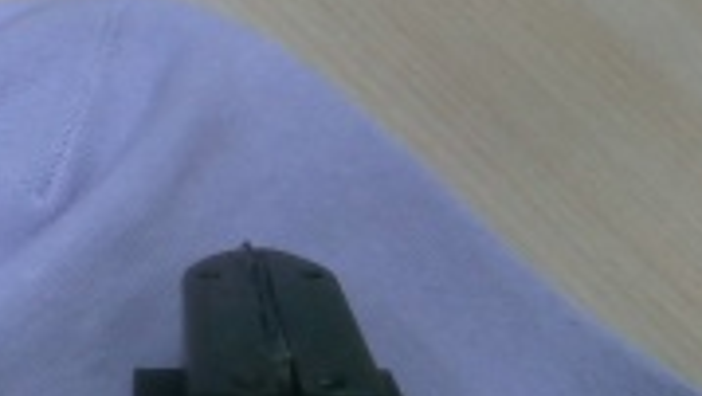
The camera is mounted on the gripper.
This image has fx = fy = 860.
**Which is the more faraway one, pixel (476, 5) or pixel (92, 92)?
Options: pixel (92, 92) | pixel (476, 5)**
pixel (476, 5)

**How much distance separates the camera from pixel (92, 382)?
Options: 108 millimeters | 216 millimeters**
108 millimeters

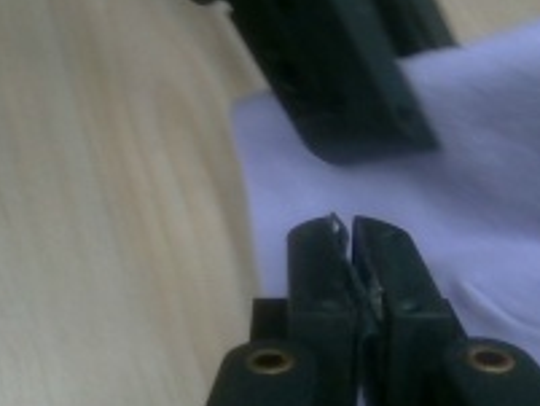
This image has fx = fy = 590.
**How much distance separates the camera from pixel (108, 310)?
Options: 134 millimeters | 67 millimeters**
134 millimeters

